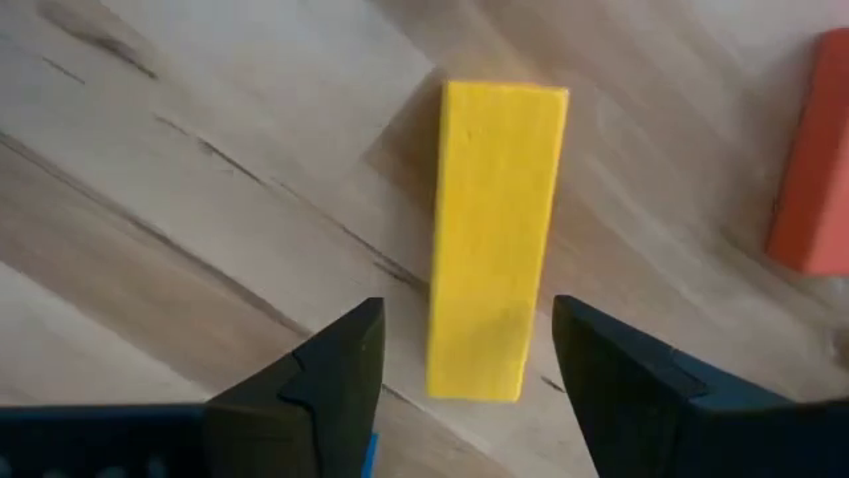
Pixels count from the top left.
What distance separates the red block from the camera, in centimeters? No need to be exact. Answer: 11
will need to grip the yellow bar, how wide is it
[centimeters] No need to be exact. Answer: 3
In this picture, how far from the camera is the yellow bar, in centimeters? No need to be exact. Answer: 11
